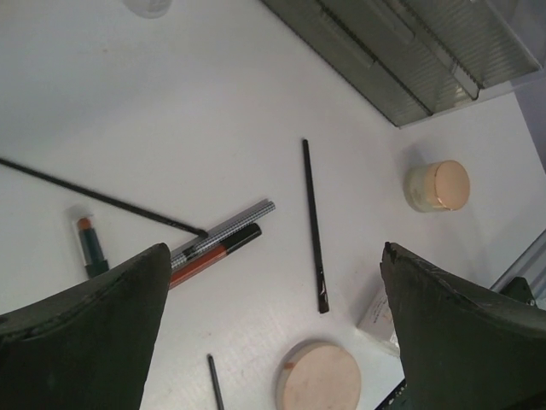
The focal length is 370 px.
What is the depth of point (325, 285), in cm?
37.1
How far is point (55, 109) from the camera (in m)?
0.28
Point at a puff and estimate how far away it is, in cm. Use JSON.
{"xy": [318, 376], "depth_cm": 35.5}
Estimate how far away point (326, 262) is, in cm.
37.7
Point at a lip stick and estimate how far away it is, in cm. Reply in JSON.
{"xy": [215, 253], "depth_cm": 31.6}
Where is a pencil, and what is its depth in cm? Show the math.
Position in the image: (313, 225)
Edges: (306, 139), (324, 312)
Size in the image = √((324 - 306)² + (312 - 139)²) = 174 px
True size ≈ 17.6 cm
Distance = focal length · true size / size in the image = 370 · 17.6 / 174 = 37.4 cm
